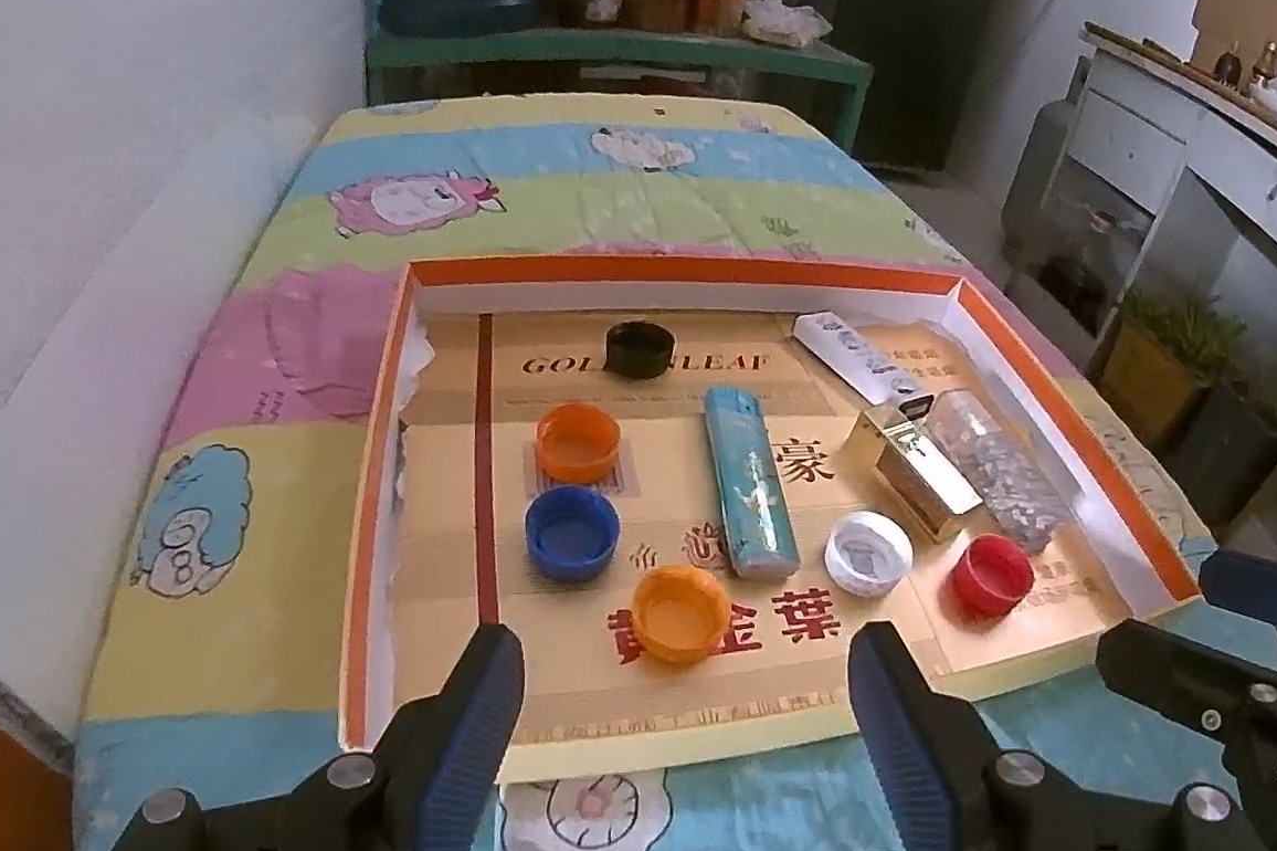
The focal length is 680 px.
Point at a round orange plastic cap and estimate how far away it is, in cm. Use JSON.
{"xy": [679, 613], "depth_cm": 21.0}
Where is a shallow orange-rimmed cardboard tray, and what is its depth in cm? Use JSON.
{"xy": [1045, 397], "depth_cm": 30.3}
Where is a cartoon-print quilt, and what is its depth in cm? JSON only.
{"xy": [434, 206], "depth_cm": 40.5}
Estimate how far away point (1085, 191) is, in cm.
130.2
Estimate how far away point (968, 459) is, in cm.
28.0
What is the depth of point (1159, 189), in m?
1.049
